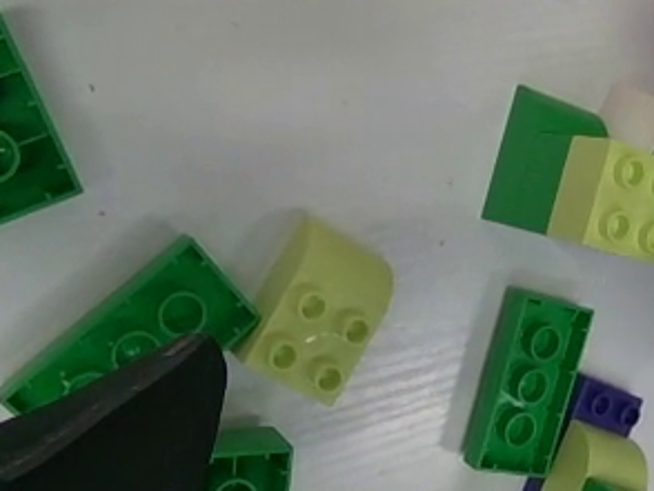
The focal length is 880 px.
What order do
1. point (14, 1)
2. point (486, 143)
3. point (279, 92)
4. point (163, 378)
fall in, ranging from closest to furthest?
point (163, 378) < point (14, 1) < point (279, 92) < point (486, 143)

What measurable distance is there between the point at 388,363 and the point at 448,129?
0.079m

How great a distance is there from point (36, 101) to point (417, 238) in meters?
0.122

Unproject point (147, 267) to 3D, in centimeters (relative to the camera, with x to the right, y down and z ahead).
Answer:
(-4.7, 0.6, 24.7)

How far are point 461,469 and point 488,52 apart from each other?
14.5 centimetres

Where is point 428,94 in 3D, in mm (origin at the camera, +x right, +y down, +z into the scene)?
(33, -48, 279)

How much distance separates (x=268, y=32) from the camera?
0.847 feet

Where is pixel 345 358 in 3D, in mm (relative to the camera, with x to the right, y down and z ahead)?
(6, 34, 262)

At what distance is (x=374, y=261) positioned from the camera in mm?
273

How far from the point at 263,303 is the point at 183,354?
11.9 cm

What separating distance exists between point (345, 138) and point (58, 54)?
0.271 feet

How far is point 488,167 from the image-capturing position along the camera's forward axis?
291 millimetres

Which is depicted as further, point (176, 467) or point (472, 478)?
point (472, 478)

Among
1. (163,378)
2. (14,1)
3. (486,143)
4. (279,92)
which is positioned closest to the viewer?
(163,378)

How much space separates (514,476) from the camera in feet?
1.036

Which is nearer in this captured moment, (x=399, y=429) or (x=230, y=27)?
(x=230, y=27)

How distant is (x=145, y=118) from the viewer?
0.820 ft

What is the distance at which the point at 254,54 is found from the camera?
10.15 inches

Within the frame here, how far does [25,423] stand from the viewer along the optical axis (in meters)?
0.111

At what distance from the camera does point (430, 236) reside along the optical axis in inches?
11.30

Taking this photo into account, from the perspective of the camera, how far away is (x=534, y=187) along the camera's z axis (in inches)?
10.54

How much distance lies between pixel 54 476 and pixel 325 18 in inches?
7.49

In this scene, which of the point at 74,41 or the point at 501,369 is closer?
the point at 74,41
